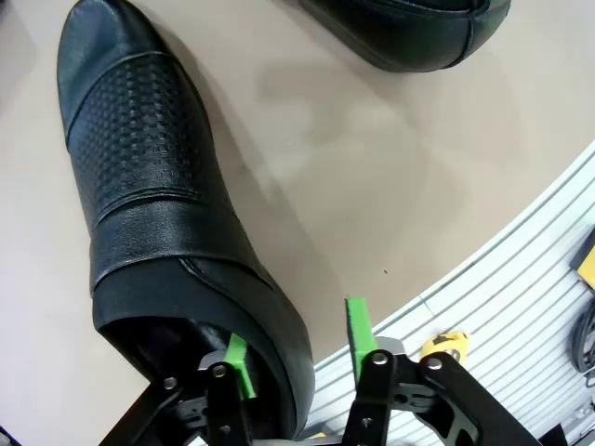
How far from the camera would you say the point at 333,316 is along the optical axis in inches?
8.53

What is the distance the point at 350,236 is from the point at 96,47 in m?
0.181

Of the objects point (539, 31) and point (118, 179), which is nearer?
point (118, 179)

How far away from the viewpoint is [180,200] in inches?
4.97

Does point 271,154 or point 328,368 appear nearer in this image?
point 271,154

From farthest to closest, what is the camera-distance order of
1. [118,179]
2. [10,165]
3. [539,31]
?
1. [10,165]
2. [539,31]
3. [118,179]

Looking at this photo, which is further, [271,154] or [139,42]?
[271,154]

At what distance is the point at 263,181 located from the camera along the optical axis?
0.622 ft

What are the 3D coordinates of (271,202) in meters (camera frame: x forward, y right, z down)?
(0.194, -0.016, -0.015)

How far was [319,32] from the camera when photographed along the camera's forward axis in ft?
0.536

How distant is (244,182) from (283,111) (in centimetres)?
4.6

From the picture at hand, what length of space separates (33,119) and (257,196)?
171 mm

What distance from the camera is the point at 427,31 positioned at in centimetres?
9.9

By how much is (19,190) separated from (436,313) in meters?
0.436

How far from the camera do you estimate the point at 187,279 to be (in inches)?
4.42

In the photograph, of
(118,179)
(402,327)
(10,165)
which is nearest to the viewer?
(118,179)

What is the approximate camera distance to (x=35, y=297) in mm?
218

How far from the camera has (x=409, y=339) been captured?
38.6cm

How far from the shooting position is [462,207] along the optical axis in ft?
0.634

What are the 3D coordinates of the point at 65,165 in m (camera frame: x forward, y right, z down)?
(0.185, -0.156, -0.042)

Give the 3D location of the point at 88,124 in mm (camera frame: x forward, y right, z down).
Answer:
(141, -105, -52)

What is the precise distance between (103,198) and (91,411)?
0.871ft
